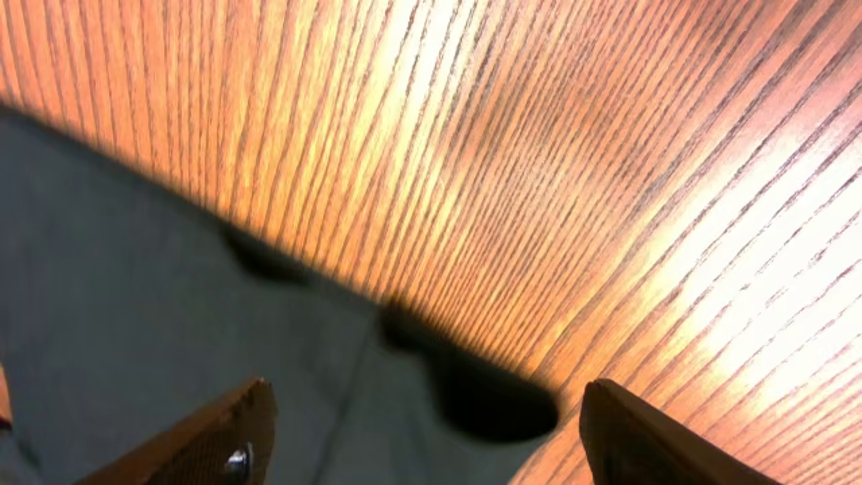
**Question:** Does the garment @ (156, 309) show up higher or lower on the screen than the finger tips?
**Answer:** Higher

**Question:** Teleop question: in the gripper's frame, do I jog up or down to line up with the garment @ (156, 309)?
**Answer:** Down

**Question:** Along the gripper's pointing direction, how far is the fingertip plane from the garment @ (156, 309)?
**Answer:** Roughly 14.7 cm

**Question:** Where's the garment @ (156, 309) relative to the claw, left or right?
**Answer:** Left

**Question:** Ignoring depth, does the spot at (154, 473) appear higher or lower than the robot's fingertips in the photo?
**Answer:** Lower

